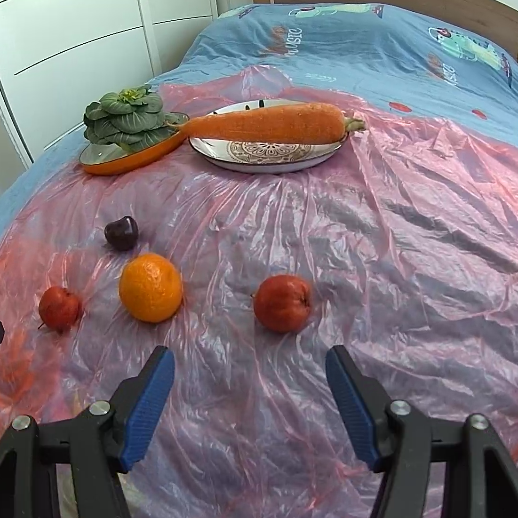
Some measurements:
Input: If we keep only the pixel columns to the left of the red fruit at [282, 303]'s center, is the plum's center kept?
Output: Yes
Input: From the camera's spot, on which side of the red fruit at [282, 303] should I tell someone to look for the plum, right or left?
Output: Left
